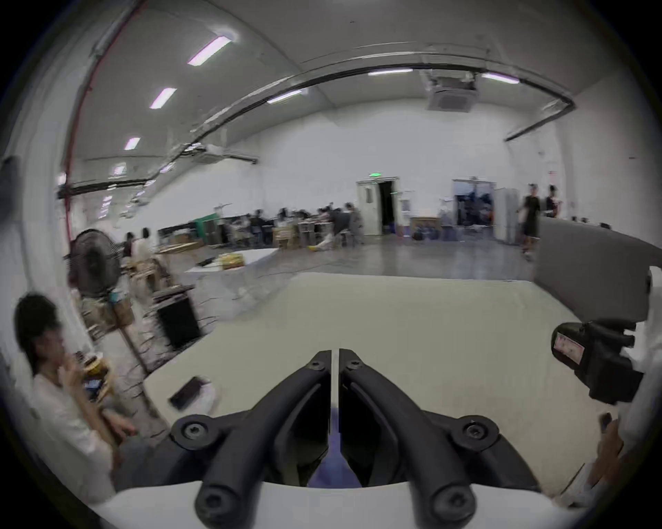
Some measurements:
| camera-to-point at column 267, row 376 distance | 0.58 m |
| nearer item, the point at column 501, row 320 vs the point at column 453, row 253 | the point at column 501, row 320 |
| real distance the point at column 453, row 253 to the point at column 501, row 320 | 4.18 m |
